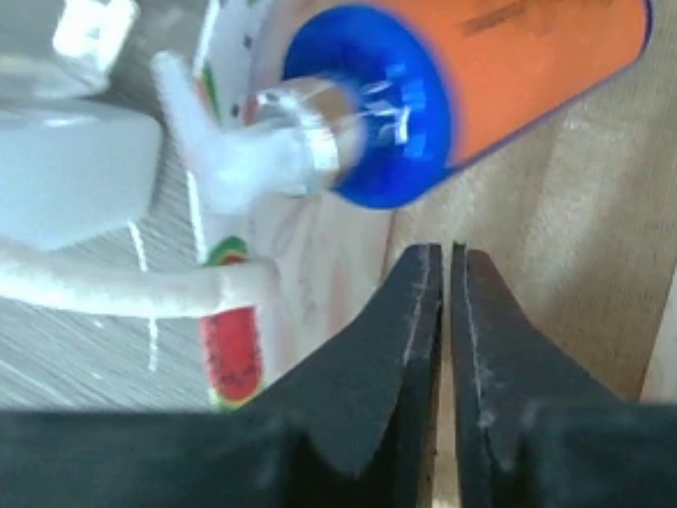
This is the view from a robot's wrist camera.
Taking 200 millimetres as the threshold, is pixel x=135, y=63 beyond it from the camera? yes
In the actual world, pixel x=631, y=287 is how far from pixel x=558, y=128? around 67 millimetres
distance camera pixel x=125, y=356 around 411 millimetres
